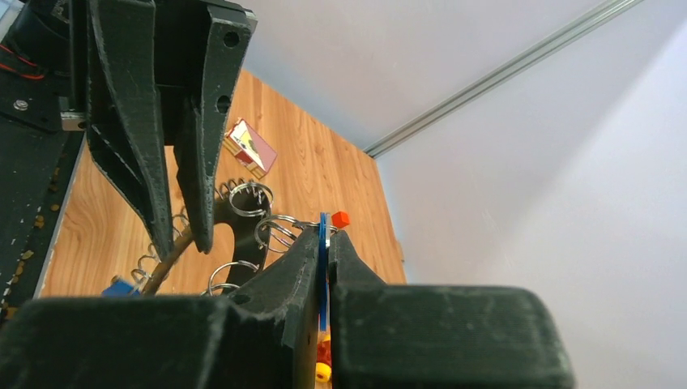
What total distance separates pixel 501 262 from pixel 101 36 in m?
0.78

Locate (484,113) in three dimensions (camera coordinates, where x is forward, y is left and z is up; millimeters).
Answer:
(890, -372, 202)

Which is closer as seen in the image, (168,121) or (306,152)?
(168,121)

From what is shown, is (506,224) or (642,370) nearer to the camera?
(642,370)

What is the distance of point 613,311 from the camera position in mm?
600

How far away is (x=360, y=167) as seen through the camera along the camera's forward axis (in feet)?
3.09

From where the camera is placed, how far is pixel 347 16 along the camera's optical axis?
0.72m

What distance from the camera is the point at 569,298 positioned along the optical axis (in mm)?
646

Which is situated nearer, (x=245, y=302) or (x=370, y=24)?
(x=245, y=302)

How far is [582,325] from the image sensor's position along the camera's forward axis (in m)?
0.62

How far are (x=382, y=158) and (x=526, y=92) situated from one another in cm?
41.4

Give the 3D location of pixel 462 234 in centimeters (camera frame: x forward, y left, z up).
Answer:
(82.1, -28.9, -10.0)

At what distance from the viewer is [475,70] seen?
88.2cm

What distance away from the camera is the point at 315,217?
669 mm

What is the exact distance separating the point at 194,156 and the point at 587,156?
0.79 metres

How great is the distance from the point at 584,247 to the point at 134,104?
0.77 m

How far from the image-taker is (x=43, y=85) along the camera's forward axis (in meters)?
0.37
